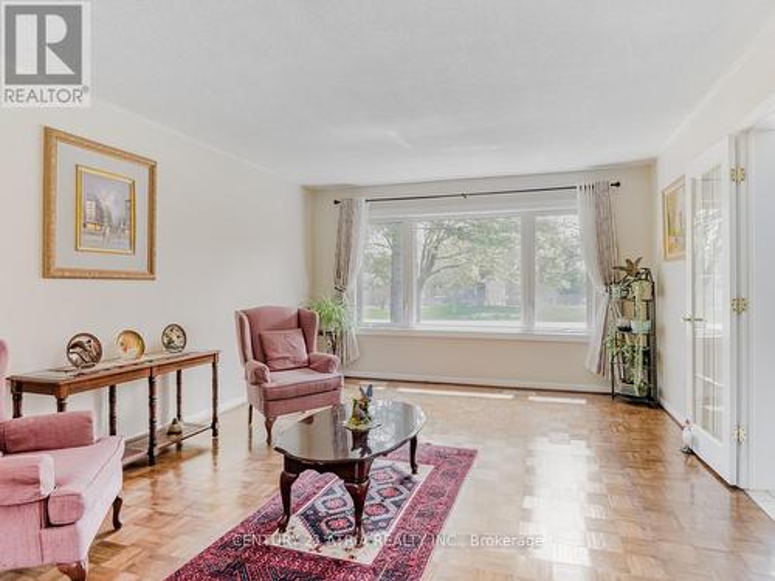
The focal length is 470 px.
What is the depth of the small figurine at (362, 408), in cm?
266.2
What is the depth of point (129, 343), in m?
3.398
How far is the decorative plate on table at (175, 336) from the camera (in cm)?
379.8
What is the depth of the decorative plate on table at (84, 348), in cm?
297.9
